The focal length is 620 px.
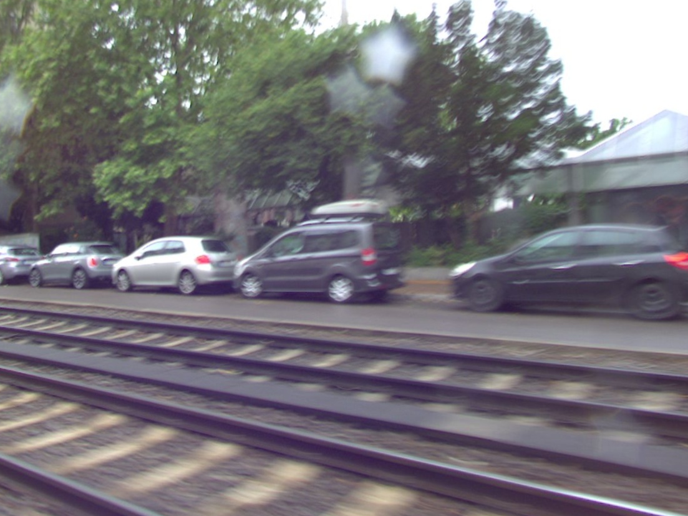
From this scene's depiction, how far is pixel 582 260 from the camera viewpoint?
35.8 ft

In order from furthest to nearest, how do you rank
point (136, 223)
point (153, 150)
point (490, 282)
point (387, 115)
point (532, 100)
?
point (136, 223) → point (153, 150) → point (387, 115) → point (532, 100) → point (490, 282)

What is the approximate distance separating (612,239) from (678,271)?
3.19 feet

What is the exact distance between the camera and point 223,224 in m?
22.8

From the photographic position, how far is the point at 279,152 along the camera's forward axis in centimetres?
1934

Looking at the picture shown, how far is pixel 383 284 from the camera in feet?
42.6

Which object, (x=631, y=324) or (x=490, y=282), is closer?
(x=631, y=324)

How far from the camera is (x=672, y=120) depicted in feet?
53.7

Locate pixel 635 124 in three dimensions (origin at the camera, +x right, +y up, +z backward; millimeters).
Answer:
(7195, 3276, -17022)

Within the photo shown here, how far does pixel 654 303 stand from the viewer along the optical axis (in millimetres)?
10327

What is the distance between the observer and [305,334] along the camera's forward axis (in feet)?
28.8

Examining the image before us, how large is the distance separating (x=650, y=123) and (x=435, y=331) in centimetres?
1132

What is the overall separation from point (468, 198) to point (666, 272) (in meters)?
6.97

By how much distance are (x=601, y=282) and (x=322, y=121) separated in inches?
347

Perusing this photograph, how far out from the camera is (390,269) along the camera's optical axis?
1332cm

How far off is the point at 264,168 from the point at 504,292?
969cm

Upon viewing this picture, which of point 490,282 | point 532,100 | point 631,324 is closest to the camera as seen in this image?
point 631,324

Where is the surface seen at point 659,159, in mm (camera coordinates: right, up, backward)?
(7314, 2277, -16070)

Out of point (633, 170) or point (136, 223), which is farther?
point (136, 223)

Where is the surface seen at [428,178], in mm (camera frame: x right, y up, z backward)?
(2124, 2028, -16705)

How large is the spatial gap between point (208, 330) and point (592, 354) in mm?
4880

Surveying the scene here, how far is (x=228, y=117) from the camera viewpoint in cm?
1785

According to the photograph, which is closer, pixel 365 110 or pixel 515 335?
pixel 515 335
